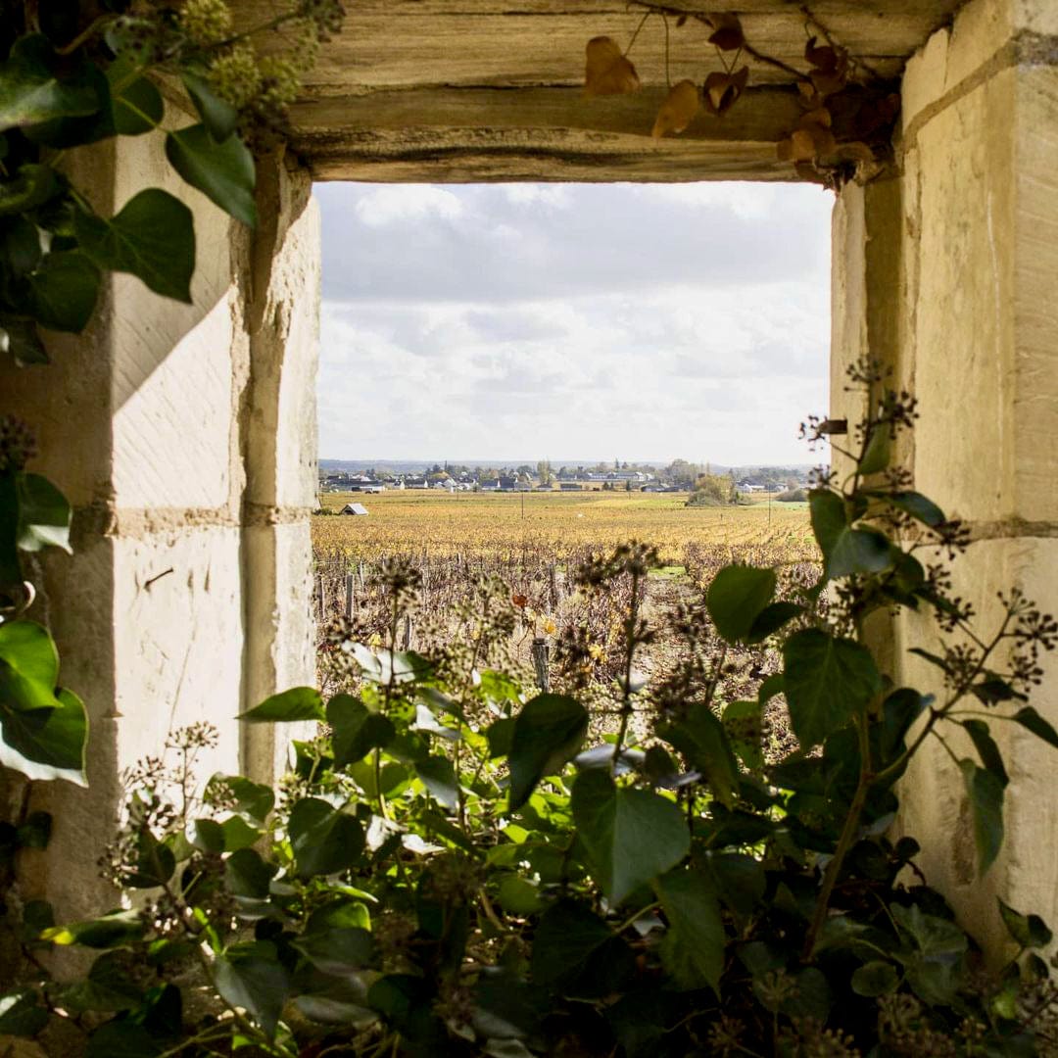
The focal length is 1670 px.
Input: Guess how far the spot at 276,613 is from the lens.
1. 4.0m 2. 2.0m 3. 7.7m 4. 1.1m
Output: 2
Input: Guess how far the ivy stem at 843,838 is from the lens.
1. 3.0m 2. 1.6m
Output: 2
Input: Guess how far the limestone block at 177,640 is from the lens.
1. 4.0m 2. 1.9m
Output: 2
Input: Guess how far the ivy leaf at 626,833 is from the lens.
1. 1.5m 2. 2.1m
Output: 1
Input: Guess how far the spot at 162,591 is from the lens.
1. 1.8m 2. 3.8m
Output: 1
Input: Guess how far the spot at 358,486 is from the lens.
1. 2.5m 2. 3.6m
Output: 1
